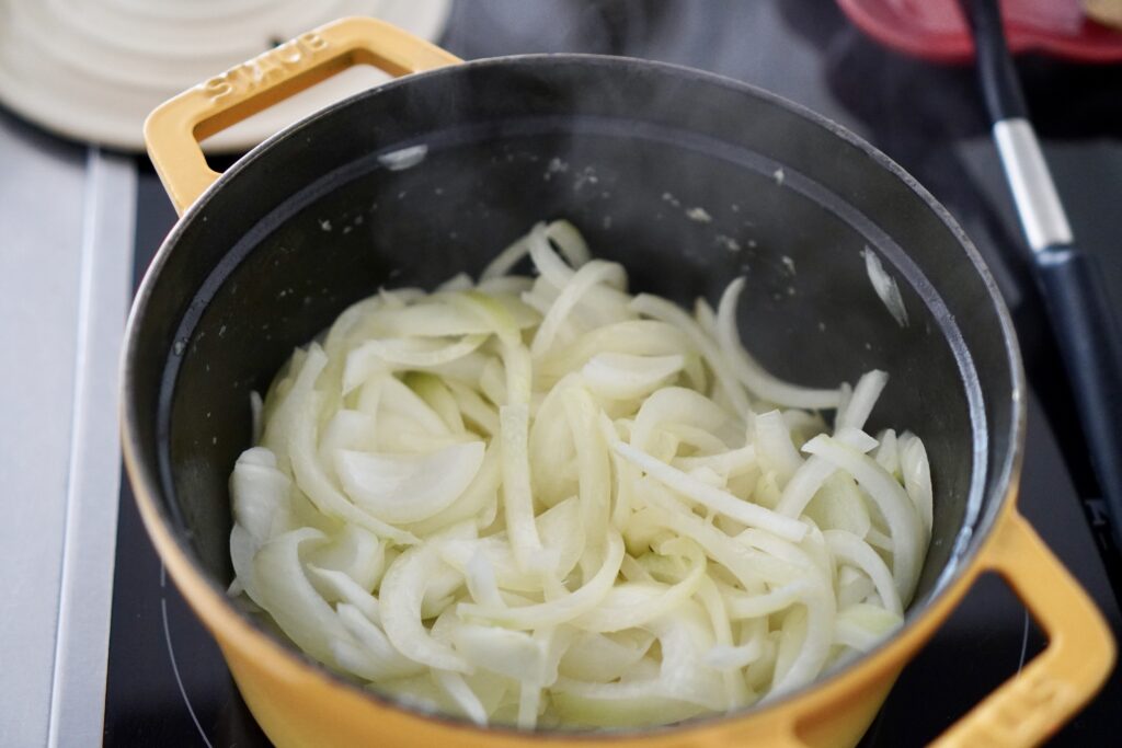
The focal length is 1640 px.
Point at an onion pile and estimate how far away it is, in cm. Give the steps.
Location: (572, 503)
Opposite edges: (236, 469), (926, 536)
Size in pixels = sqrt((926 - 236)^2 + (536 - 469)^2) = 693 px
Real size: about 21.5 cm
Distance = focal length * real size / size in pixels = 1640 * 21.5 / 693 = 50.9 cm
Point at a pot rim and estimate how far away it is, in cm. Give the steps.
Location: (848, 671)
Opposite edges: (122, 436), (1023, 442)
Size in pixels = sqrt((1023 - 122)^2 + (442 - 436)^2) = 901 px
Real size: about 23.1 cm
Distance = focal length * real size / size in pixels = 1640 * 23.1 / 901 = 42.0 cm
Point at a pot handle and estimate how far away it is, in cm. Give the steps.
Location: (270, 90)
Opposite edges: (148, 152), (407, 32)
Size in pixels = sqrt((407 - 148)^2 + (152 - 32)^2) = 285 px
Real size: about 8.9 cm
Distance = focal length * real size / size in pixels = 1640 * 8.9 / 285 = 51.2 cm
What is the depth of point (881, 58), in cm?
69.1
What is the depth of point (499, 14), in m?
0.676
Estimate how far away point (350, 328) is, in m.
0.561
